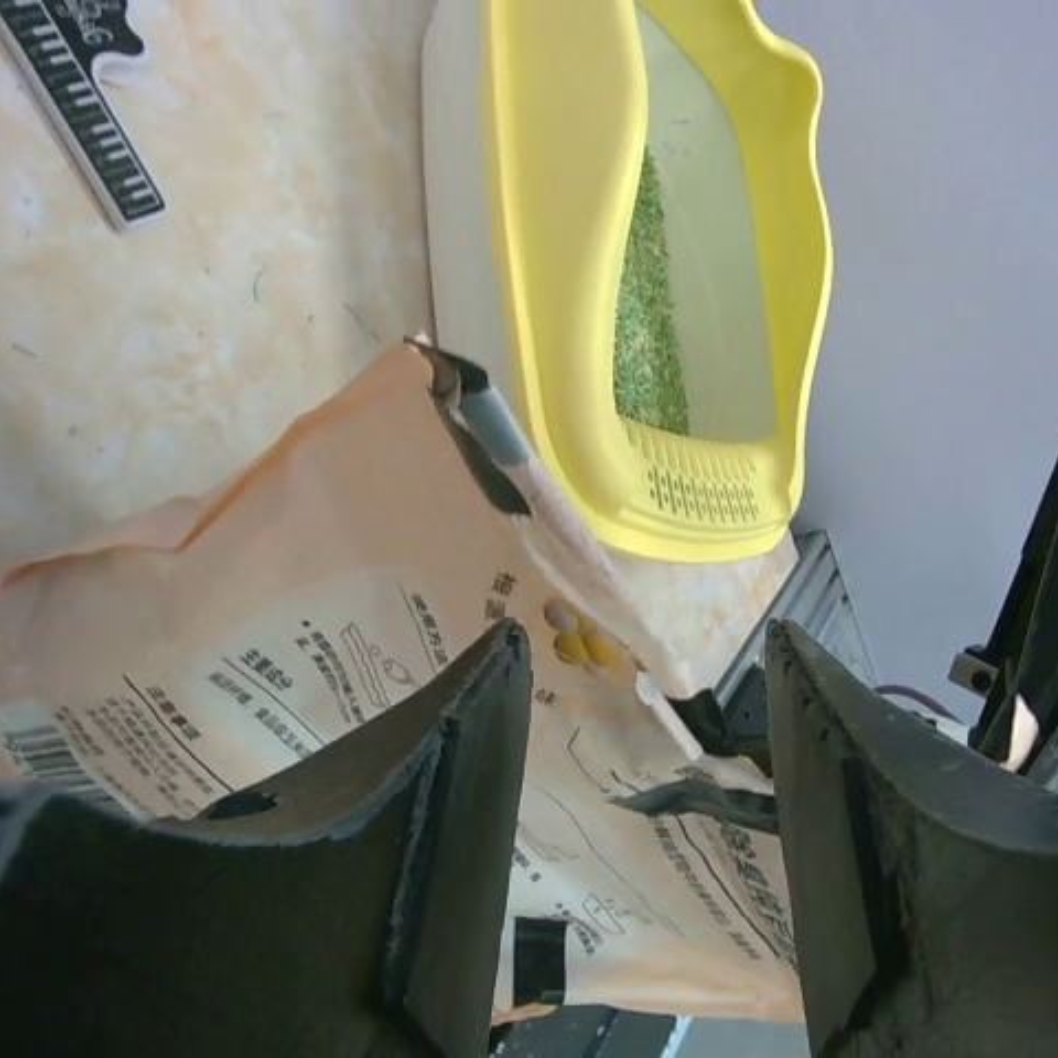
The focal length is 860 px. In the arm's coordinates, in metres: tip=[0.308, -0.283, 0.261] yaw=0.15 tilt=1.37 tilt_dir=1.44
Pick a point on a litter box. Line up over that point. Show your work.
Litter box: pixel (552, 98)
Going straight down, the gripper lands at: (279, 707)
Error right in the image ~ 0.096 m
Error up in the image ~ 0.294 m
Image right, in the arm's axes = (cos(yaw), sin(yaw)) = (cos(0.15), sin(0.15)) = (0.989, 0.149)
Image up, in the arm's axes = (-sin(yaw), cos(yaw)) = (-0.149, 0.989)
Move = error right * image right + error up * image up = 0.096 * (0.989, 0.149) + 0.294 * (-0.149, 0.989) = (0.051, 0.305) m
Target = tip + move = (0.308, -0.283) + (0.051, 0.305) = (0.359, 0.022) m
Length of the move = sqrt(0.051**2 + 0.305**2) = 0.309 m
Lined up before the move (within 0.02 m)? 0.309 >= 0.02, so no
